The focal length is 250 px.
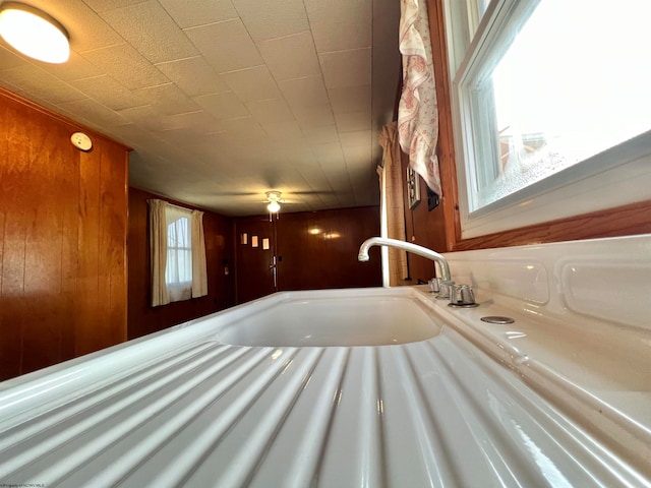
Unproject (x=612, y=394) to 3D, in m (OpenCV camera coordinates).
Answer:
(0.25, 0.13, 0.22)

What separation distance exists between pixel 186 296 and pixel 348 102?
12.6 feet

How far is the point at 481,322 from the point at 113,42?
6.23ft

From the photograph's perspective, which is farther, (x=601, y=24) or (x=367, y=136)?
(x=367, y=136)

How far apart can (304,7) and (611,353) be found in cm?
149

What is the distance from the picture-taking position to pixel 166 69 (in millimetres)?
1426

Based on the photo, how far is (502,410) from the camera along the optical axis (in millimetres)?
241

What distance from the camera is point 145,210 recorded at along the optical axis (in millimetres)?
3613

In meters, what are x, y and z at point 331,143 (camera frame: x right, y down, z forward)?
(0.05, -0.94, 2.38)

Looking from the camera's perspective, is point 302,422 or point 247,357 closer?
point 302,422

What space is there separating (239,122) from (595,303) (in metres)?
2.18

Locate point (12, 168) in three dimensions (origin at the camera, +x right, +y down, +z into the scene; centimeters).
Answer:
(-186, -45, 151)

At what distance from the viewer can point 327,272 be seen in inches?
203

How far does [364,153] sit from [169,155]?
1929 millimetres

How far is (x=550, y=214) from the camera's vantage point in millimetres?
458

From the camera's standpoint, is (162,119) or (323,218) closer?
(162,119)

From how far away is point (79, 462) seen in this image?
21 centimetres

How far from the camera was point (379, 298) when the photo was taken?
1013mm

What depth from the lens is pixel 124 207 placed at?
7.13 ft

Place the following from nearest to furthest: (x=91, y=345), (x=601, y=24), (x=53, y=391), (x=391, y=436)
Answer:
(x=391, y=436) < (x=53, y=391) < (x=601, y=24) < (x=91, y=345)

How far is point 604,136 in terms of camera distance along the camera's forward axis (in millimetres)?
373

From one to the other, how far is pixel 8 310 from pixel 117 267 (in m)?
0.68

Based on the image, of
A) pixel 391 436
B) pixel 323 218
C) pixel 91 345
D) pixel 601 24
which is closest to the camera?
pixel 391 436
